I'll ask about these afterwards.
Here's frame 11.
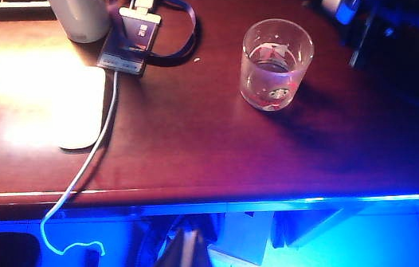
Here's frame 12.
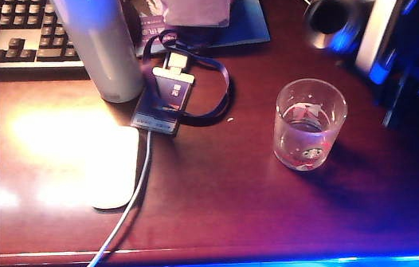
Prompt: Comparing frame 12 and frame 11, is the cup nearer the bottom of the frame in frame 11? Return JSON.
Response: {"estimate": "no"}

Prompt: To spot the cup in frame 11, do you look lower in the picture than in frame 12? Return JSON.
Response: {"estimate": "no"}

